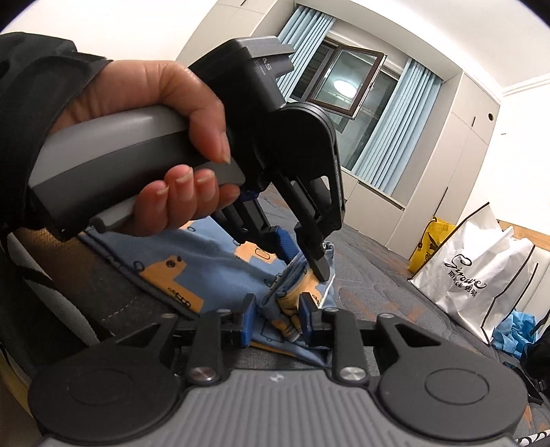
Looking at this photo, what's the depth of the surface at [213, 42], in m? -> approx. 1.681 m
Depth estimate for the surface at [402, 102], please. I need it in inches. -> approx. 82.3 in
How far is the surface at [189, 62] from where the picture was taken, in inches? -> approx. 68.3 in
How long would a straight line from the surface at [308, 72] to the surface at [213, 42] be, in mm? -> approx. 1107 mm
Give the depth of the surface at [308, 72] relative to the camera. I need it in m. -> approx. 2.335 m
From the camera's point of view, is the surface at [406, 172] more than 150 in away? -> nope
